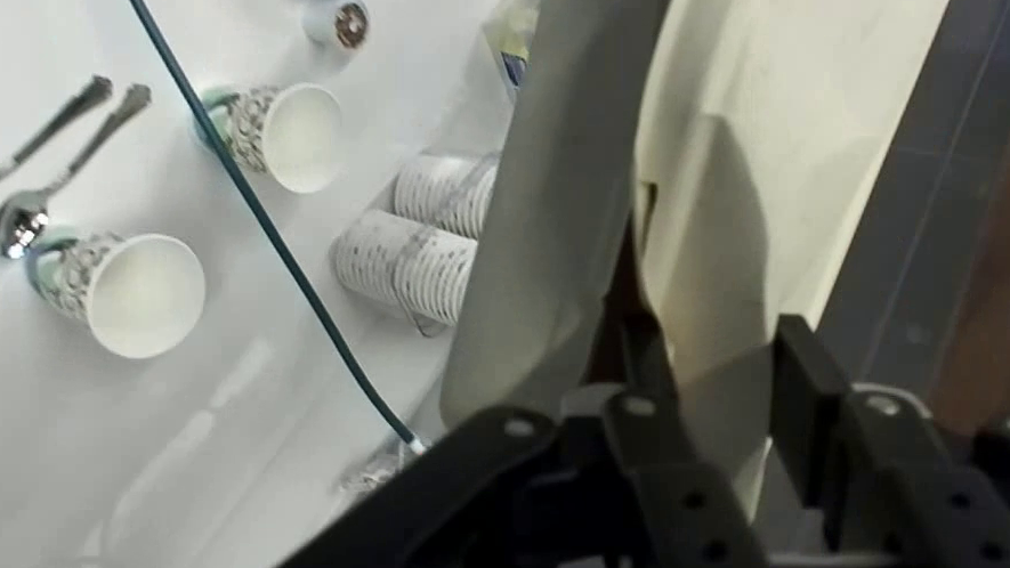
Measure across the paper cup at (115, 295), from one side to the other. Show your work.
Physical size ≈ 8.1 cm
Edge pixels: (115, 352), (116, 235)
Apparent size = √((116 - 115)² + (352 - 235)²) = 117 px
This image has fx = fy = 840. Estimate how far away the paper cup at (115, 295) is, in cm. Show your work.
Depth = focal length × physical size / apparent size = 840 × 8.1 / 117 = 58.2 cm
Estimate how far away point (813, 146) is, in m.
0.154
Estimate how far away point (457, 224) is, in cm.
89.6
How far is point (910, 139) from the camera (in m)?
0.954
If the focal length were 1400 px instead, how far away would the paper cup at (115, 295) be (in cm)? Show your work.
Depth = focal length × physical size / apparent size = 1400 × 8.1 / 117 = 96.9 cm
